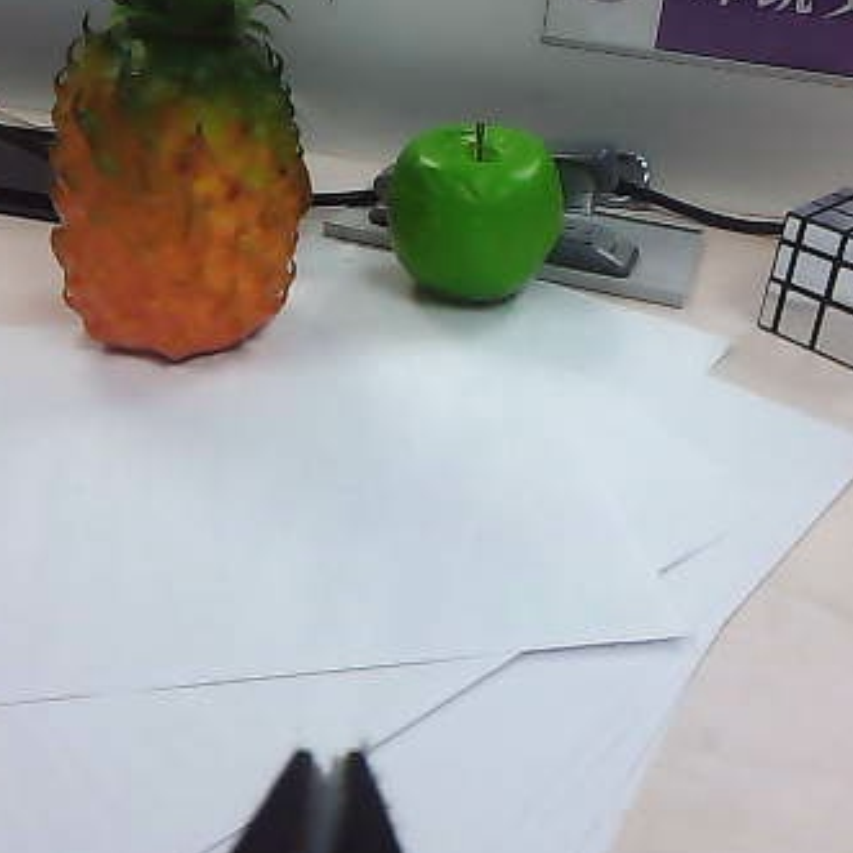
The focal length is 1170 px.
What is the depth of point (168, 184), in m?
0.421
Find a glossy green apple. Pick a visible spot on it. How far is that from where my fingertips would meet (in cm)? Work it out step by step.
Where the fingertips would meet: at (325, 766), depth ~ 9.6 cm
Glossy green apple: at (472, 212), depth ~ 49.3 cm
Forward = object depth - fingertip depth = 49.3 - 9.6 = 39.7 cm
Right of the fingertips ~ 2.5 cm
Down from the fingertips ~ -7.9 cm
Total distance = sqrt(forward**2 + right**2 + down**2) = sqrt(39.7**2 + 2.5**2 + (-7.9)**2) = 40.6 cm
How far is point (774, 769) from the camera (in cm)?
30.8
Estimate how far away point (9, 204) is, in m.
0.582
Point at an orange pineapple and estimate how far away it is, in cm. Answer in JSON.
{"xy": [181, 212], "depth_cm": 42.7}
